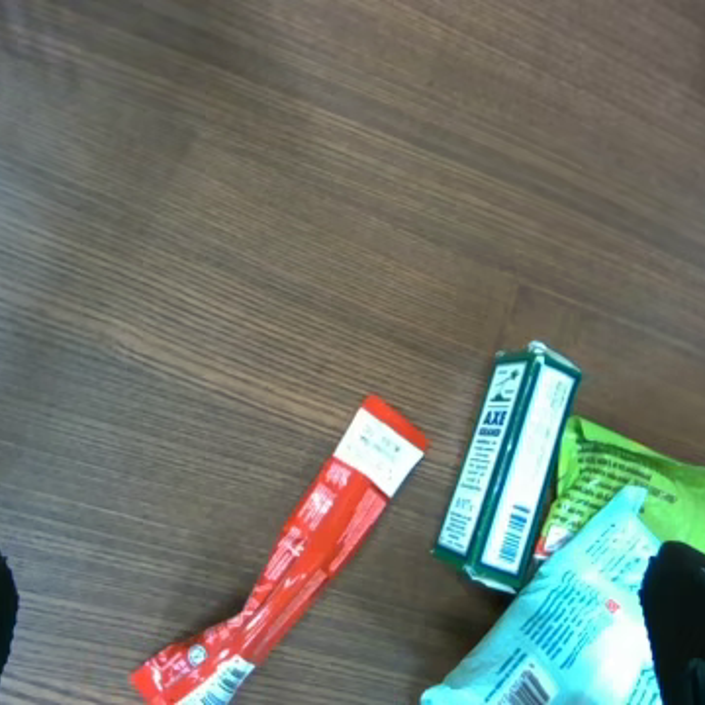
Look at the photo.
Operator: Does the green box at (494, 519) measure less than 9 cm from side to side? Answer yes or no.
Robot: Yes.
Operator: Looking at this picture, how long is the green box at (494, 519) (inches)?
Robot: 3.8 in.
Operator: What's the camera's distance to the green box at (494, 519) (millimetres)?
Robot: 249 mm.
